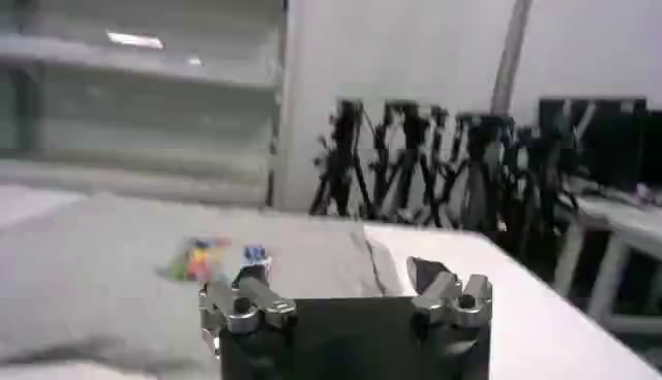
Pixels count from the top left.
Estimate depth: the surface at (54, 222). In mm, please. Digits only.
544
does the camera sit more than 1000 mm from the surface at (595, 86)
Yes
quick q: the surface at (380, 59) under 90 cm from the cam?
No
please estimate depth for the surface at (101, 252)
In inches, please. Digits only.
18.4
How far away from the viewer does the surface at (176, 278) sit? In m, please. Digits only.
0.423
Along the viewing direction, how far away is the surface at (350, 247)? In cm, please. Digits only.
58.9
